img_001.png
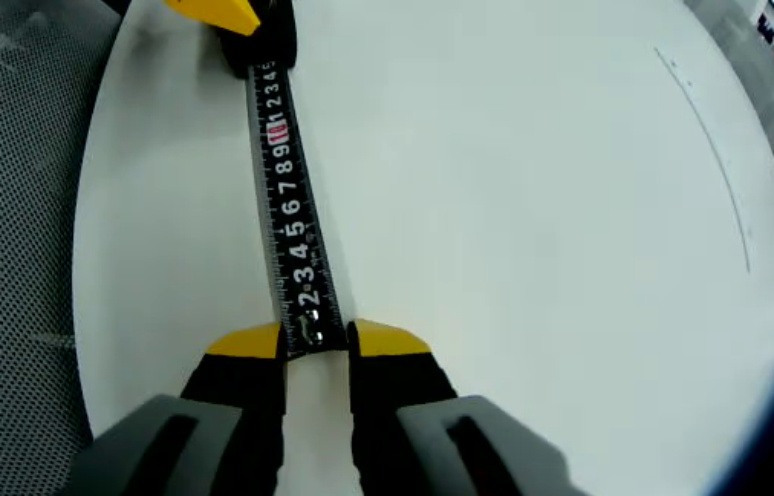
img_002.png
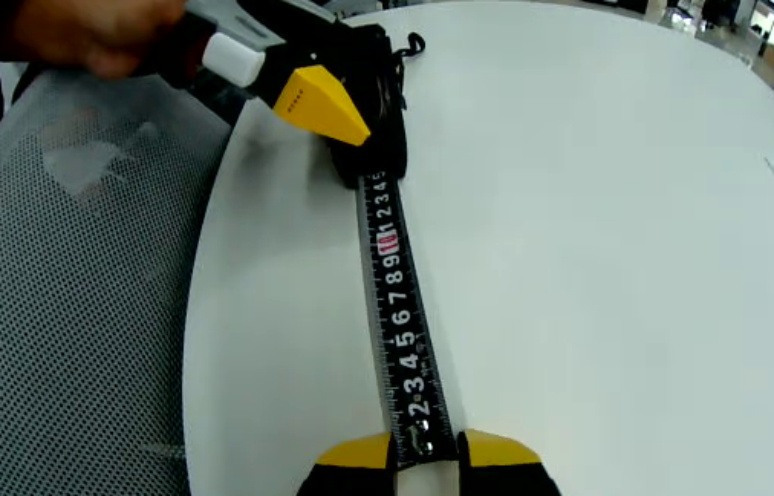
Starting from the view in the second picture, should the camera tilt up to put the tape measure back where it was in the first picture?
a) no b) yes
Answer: a
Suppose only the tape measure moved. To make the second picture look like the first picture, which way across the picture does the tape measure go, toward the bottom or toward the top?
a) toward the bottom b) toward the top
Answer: b
